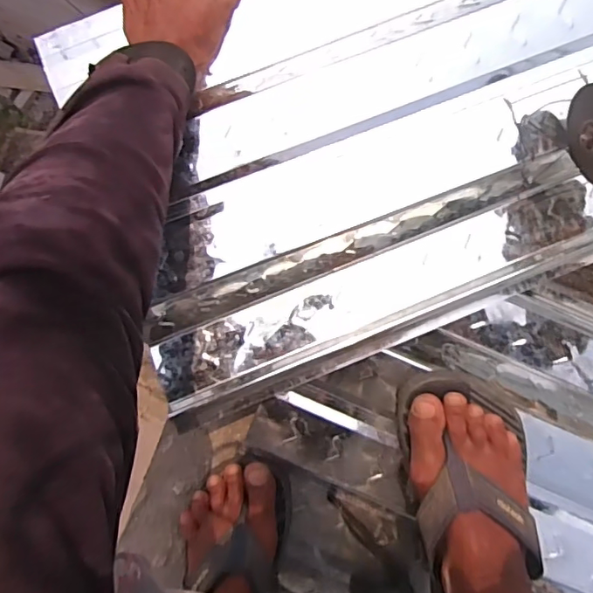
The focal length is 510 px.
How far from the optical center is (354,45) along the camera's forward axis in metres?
0.43

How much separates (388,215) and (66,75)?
32.9 centimetres

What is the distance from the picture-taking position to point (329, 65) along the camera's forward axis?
0.43m

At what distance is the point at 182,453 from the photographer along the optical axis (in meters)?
0.56

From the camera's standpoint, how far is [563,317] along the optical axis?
0.53 m

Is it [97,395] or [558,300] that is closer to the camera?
[97,395]

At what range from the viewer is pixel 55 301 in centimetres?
22.3

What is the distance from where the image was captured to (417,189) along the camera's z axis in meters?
0.45

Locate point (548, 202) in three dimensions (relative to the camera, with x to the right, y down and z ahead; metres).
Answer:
(0.245, -0.095, 0.492)

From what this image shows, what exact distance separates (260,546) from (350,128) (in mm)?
402

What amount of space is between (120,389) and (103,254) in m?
0.07

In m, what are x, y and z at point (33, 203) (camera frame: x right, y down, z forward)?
(-0.136, -0.050, 0.254)

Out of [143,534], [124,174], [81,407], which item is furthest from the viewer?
[143,534]

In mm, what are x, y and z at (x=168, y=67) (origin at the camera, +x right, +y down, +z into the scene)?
(-96, -174, 360)

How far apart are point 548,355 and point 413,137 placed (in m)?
0.27

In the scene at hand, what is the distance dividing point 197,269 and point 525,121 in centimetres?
31.4

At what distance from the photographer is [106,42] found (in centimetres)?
44.2

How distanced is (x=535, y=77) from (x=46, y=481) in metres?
0.47

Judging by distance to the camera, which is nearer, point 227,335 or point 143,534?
point 227,335

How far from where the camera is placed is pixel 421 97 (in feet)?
1.40

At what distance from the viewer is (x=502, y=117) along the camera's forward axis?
1.427 feet

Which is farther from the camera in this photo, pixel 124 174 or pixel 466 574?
pixel 466 574

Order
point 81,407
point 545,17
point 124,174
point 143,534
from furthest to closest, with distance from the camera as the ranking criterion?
point 143,534 > point 545,17 > point 124,174 > point 81,407
